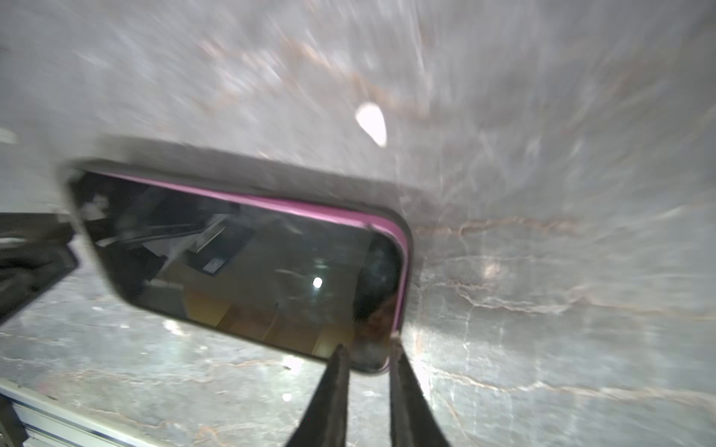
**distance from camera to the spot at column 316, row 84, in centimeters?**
Depth: 8.8 centimeters.

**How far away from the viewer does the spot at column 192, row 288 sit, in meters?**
0.120 meters.

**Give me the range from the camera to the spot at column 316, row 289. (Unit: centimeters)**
I'd estimate 10.6 centimeters.

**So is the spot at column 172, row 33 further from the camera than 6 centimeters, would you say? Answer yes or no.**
Yes

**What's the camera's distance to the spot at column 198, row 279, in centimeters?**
Estimated at 11.8 centimeters.

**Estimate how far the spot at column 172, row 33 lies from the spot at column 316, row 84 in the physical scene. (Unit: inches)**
Estimated: 2.3 inches.

